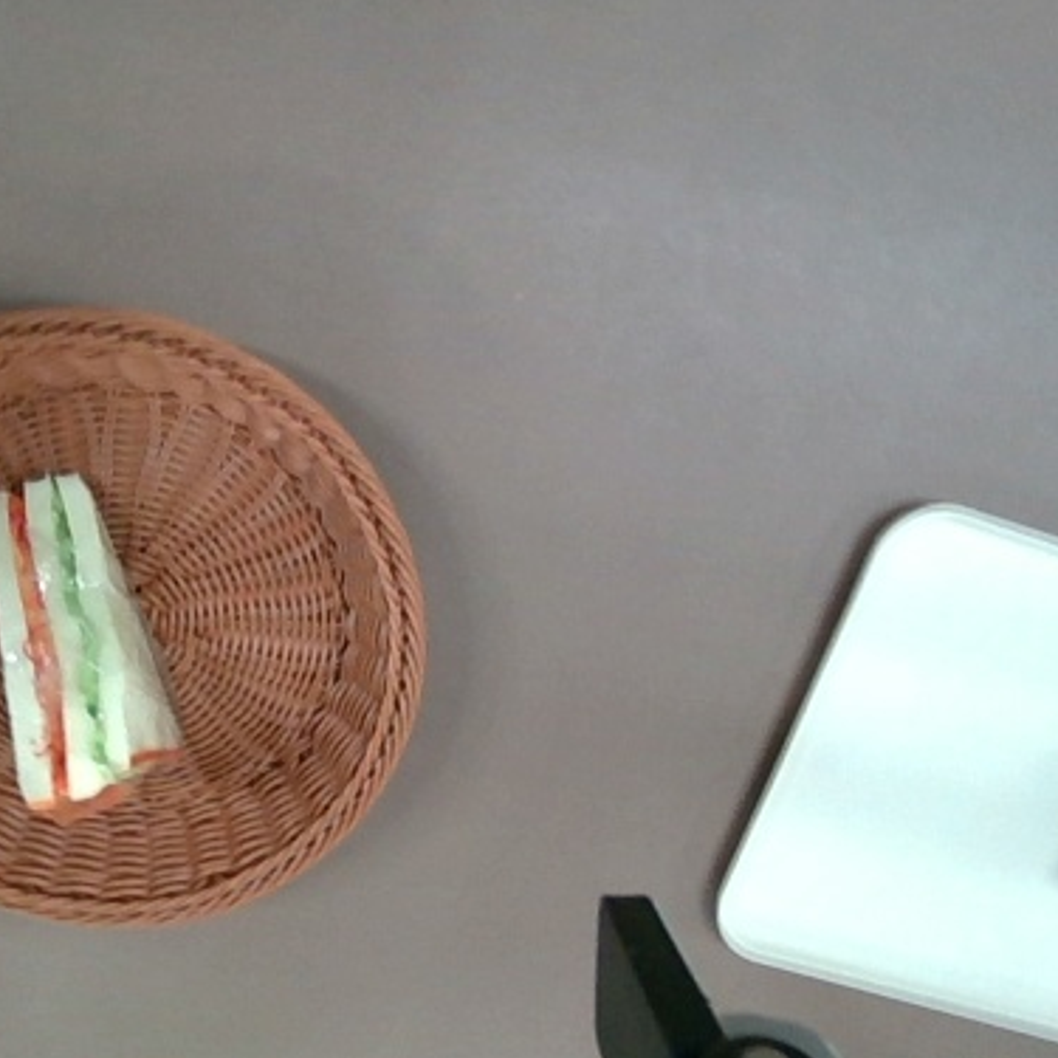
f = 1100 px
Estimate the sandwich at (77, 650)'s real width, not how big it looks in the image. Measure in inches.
2.4 inches
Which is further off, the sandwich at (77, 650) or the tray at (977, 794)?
The tray
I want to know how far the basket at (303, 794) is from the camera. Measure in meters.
0.533 meters
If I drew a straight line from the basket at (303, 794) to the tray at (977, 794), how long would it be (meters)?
0.360 meters
